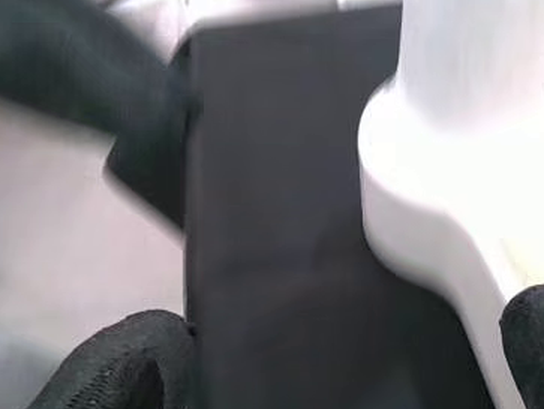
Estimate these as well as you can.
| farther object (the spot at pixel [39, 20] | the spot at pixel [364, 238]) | the spot at pixel [364, 238] |
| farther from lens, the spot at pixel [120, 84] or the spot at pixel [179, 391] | the spot at pixel [120, 84] |
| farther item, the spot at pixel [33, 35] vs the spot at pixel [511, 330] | the spot at pixel [33, 35] |
